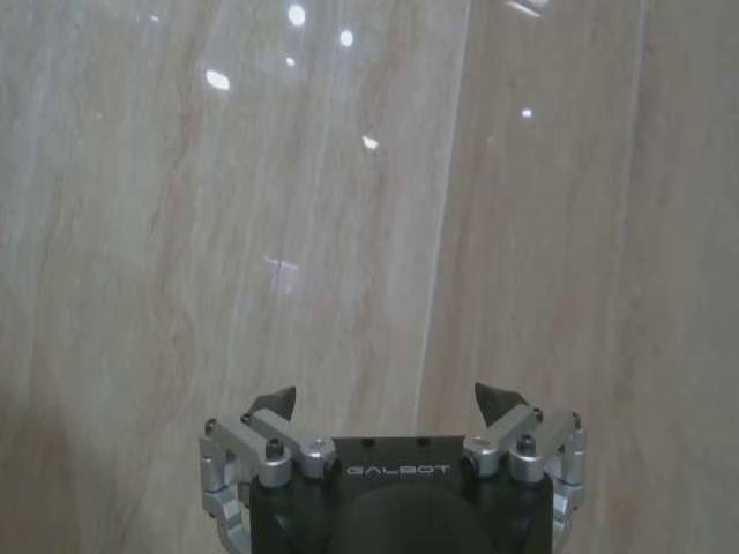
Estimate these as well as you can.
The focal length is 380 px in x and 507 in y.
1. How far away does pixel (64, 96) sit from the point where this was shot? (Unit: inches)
Roughly 13.6 in.
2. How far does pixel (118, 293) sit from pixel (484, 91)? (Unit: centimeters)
Roughly 42.5 cm.
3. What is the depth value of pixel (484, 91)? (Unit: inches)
Roughly 17.4 in.
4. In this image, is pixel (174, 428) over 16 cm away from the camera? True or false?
True.
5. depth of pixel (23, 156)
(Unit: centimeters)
Roughly 33.7 cm.
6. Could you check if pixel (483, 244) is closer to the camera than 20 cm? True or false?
False.
